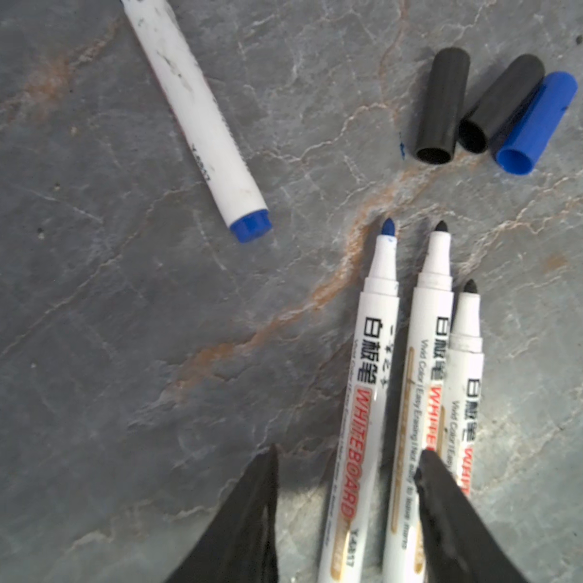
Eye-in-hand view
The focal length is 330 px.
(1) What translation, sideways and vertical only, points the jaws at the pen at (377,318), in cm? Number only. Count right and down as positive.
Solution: [+1.4, -3.0]
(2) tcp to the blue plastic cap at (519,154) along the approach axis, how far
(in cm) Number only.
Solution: 6.9
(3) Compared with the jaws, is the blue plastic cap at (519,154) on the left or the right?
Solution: right
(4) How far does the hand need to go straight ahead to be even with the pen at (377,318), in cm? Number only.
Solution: 3.2
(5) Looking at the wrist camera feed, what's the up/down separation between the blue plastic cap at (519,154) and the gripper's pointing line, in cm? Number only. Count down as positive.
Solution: -7.4
